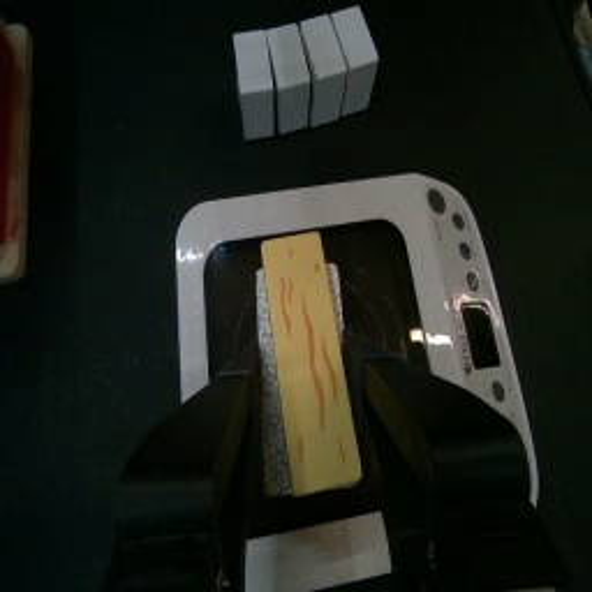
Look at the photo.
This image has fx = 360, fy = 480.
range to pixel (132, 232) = 20.6 cm
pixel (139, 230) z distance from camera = 20.6 cm
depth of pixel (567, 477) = 18.8 cm
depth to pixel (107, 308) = 19.5 cm
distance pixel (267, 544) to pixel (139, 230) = 14.3 cm
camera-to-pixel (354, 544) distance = 16.6 cm
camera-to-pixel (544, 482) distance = 18.7 cm
